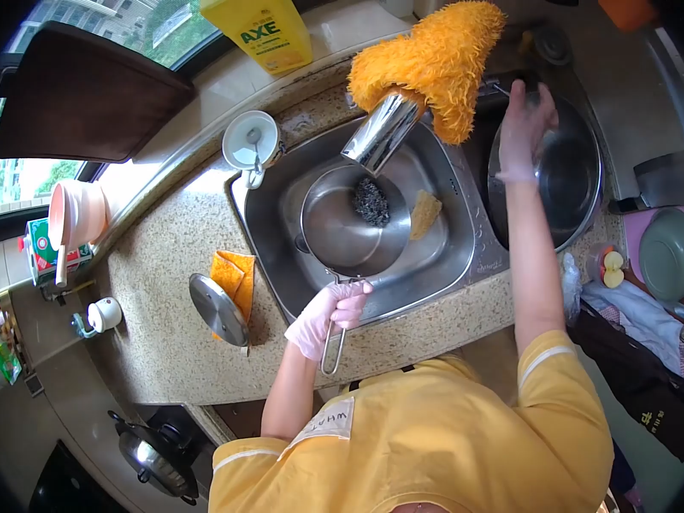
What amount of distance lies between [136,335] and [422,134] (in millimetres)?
1017

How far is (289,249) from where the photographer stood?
2.159 ft

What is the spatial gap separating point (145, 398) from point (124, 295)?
18.41 inches

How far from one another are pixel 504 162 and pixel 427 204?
0.298 metres

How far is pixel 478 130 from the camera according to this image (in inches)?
20.45

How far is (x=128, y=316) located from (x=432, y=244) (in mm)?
930

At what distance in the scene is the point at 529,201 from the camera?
25.8 centimetres

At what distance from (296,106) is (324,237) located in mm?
261

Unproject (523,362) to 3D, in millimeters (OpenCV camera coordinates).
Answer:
(215, 124, 238)

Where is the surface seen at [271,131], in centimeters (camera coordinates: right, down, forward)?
(-12.3, -21.8, 41.0)

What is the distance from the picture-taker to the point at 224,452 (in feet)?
0.867

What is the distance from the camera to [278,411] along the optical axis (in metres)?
0.342

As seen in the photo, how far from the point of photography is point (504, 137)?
0.263 m

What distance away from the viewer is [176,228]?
0.516 metres

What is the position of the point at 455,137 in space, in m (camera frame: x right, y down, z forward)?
(0.076, -0.081, 0.153)

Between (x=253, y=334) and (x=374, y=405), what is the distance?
0.327 metres

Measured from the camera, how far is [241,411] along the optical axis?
80.7cm

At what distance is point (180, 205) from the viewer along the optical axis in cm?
50.1
